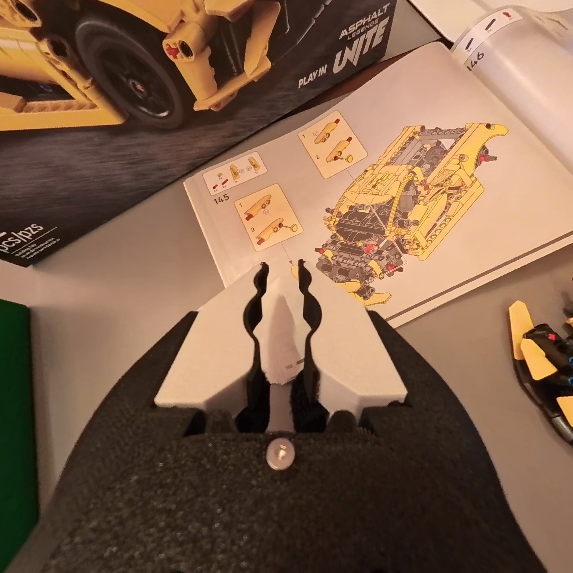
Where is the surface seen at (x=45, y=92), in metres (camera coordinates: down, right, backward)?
(-0.106, -0.132, -0.132)

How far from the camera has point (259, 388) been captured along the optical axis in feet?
0.515

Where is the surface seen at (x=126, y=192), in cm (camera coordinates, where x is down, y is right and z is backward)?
(-7.9, -13.4, -20.1)

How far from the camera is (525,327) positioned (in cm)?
16.0

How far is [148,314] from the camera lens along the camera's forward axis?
0.191 m

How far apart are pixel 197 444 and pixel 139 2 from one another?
203 mm

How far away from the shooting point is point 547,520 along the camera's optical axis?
0.457ft

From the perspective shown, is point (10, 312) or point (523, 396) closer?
point (523, 396)

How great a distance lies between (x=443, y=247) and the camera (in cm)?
17.6

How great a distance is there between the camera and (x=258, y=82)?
188 mm

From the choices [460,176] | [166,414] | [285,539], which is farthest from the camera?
[460,176]

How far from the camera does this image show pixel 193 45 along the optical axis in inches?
5.89

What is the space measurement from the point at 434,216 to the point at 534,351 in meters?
0.107

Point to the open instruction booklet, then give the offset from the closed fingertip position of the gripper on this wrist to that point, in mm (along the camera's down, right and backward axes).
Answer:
(403, 102), offset (-135, 95, -42)

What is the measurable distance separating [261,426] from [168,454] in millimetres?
130

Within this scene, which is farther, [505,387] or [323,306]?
[505,387]

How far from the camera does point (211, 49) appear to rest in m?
0.156

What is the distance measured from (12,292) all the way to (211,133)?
0.217m
